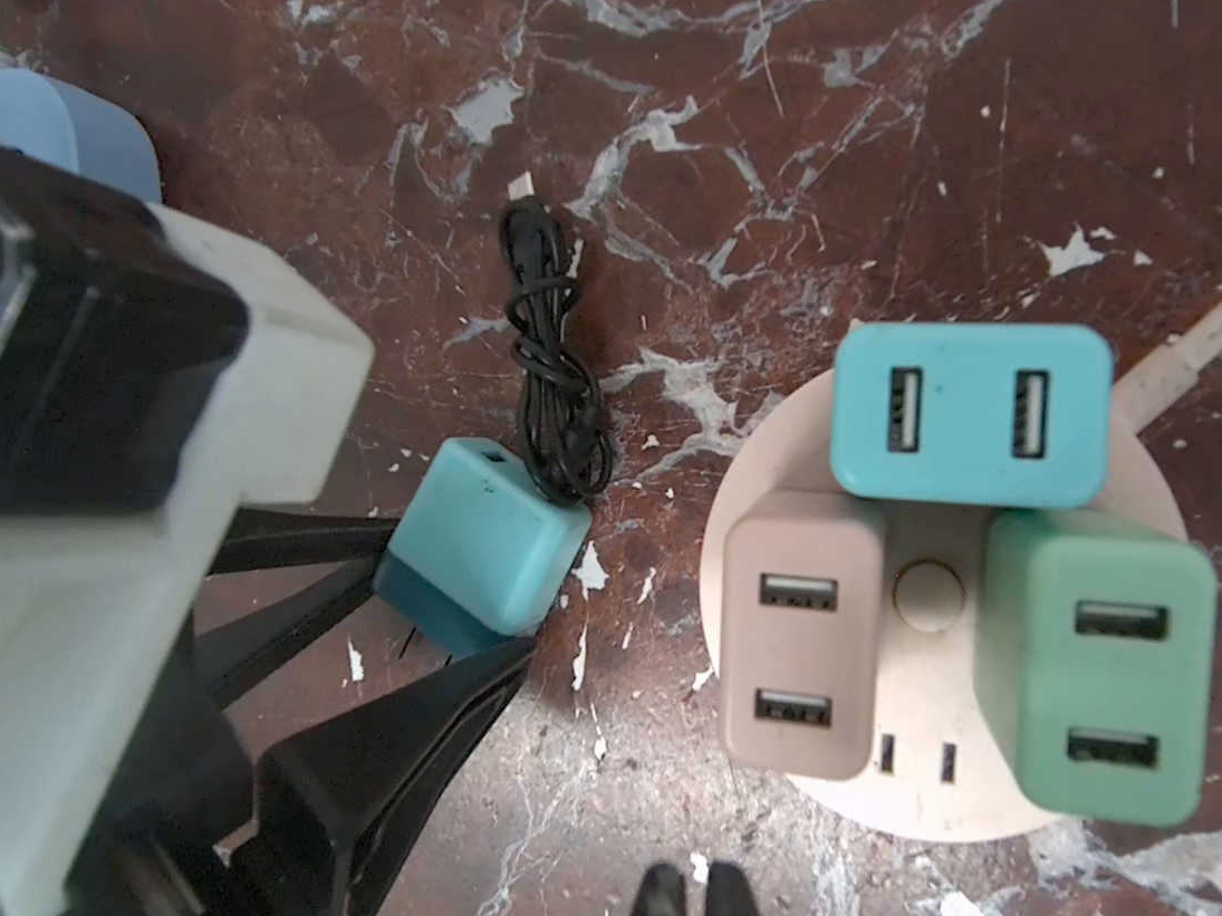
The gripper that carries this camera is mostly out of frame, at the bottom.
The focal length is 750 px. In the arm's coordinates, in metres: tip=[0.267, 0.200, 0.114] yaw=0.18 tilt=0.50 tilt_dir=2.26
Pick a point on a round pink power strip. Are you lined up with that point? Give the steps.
Round pink power strip: pixel (917, 797)
Where the gripper would land: (742, 783)
Gap right in the picture ≈ 0.030 m
Gap up in the picture ≈ -0.019 m
Picture right, in the arm's axes = (cos(yaw), sin(yaw)) = (cos(0.18), sin(0.18)) = (0.984, 0.179)
Picture up, in the arm's axes = (-sin(yaw), cos(yaw)) = (-0.179, 0.984)
Move = gap right · picture right + gap up · picture up = 0.030 · (0.984, 0.179) + (-0.019) · (-0.179, 0.984) = (0.033, -0.013) m
New position = tip + move = (0.267, 0.200) + (0.033, -0.013) = (0.300, 0.187) m
Length of the move = √(0.033² + (-0.013)²) = 0.035 m
Lined up (within 0.02 m)? 0.035 ≥ 0.02, so no
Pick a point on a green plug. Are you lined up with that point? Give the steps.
Green plug: pixel (1109, 667)
Where the gripper would land: (742, 783)
Gap right in the picture ≈ 0.056 m
Gap up in the picture ≈ 0.022 m
Picture right, in the arm's axes = (cos(yaw), sin(yaw)) = (cos(0.18), sin(0.18)) = (0.984, 0.179)
Picture up, in the arm's axes = (-sin(yaw), cos(yaw)) = (-0.179, 0.984)
Move = gap right · picture right + gap up · picture up = 0.056 · (0.984, 0.179) + 0.022 · (-0.179, 0.984) = (0.051, 0.032) m
New position = tip + move = (0.267, 0.200) + (0.051, 0.032) = (0.318, 0.232) m
Length of the move = √(0.051² + 0.032²) = 0.060 m
Lined up (within 0.02 m)? 0.060 ≥ 0.02, so no
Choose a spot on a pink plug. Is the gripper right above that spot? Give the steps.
Pink plug: pixel (801, 646)
Where the gripper would land: (742, 783)
Gap right in the picture ≈ 0.010 m
Gap up in the picture ≈ 0.023 m
Picture right, in the arm's axes = (cos(yaw), sin(yaw)) = (cos(0.18), sin(0.18)) = (0.984, 0.179)
Picture up, in the arm's axes = (-sin(yaw), cos(yaw)) = (-0.179, 0.984)
Move = gap right · picture right + gap up · picture up = 0.010 · (0.984, 0.179) + 0.023 · (-0.179, 0.984) = (0.006, 0.024) m
New position = tip + move = (0.267, 0.200) + (0.006, 0.024) = (0.273, 0.224) m
Length of the move = √(0.006² + 0.024²) = 0.025 m
Lined up (within 0.02 m)? 0.025 ≥ 0.02, so no
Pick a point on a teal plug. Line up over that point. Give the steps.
Teal plug: pixel (968, 413)
Where the gripper would land: (742, 783)
Gap right in the picture ≈ 0.035 m
Gap up in the picture ≈ 0.058 m
Picture right, in the arm's axes = (cos(yaw), sin(yaw)) = (cos(0.18), sin(0.18)) = (0.984, 0.179)
Picture up, in the arm's axes = (-sin(yaw), cos(yaw)) = (-0.179, 0.984)
Move = gap right · picture right + gap up · picture up = 0.035 · (0.984, 0.179) + 0.058 · (-0.179, 0.984) = (0.024, 0.063) m
New position = tip + move = (0.267, 0.200) + (0.024, 0.063) = (0.291, 0.263) m
Length of the move = √(0.024² + 0.063²) = 0.067 m
Lined up to begin with (within 0.02 m)? 0.067 ≥ 0.02, so no
